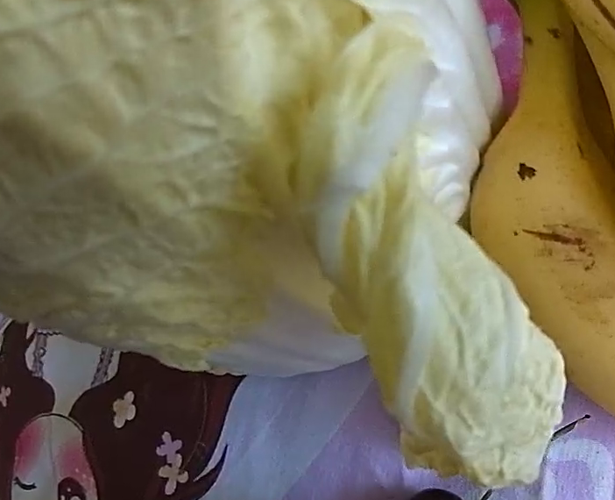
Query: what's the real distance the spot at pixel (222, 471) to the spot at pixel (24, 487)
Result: Approximately 10.8 cm
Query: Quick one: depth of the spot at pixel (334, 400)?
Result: Approximately 13.7 cm
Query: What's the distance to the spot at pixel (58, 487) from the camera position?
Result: Approximately 17.5 cm
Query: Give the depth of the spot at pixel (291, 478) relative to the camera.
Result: Approximately 13.2 cm
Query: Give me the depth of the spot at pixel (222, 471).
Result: Approximately 14.3 cm
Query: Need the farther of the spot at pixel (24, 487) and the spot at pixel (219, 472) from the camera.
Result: The spot at pixel (24, 487)
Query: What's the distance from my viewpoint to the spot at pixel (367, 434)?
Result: Approximately 12.8 cm
